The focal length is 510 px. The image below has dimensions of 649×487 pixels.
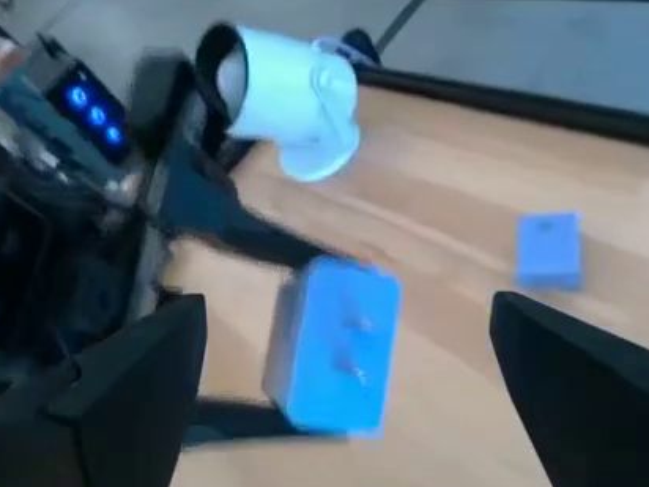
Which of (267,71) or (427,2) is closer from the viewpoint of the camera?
(267,71)

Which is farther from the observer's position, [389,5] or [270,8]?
[270,8]

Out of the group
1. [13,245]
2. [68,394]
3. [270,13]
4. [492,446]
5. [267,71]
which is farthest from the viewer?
[270,13]

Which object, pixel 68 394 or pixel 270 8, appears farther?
pixel 270 8

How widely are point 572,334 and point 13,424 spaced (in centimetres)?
8.0

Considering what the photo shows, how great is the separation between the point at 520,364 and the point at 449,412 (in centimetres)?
32.0

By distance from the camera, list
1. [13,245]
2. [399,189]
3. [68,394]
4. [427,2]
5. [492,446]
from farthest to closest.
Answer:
1. [427,2]
2. [399,189]
3. [492,446]
4. [13,245]
5. [68,394]

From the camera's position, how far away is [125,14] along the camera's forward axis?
12.363 ft

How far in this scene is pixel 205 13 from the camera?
313.6 centimetres

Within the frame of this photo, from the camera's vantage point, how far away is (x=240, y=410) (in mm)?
160

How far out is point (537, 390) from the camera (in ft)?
0.301

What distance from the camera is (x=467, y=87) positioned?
21.62 inches

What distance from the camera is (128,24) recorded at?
362.7cm

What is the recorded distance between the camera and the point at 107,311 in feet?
0.559

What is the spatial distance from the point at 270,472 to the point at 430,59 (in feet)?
6.028

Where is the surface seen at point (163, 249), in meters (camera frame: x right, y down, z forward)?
(-0.060, 0.002, 0.188)

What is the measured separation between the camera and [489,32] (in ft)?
6.246

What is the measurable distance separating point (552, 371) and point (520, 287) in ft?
1.174

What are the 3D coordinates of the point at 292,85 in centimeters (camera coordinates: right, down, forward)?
(-3.1, -15.2, 48.9)

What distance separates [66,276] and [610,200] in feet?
1.372

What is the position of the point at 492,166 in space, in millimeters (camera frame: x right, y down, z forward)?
(162, -75, 499)

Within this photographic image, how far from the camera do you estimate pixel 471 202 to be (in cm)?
48.7

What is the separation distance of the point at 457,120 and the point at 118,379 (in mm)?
533
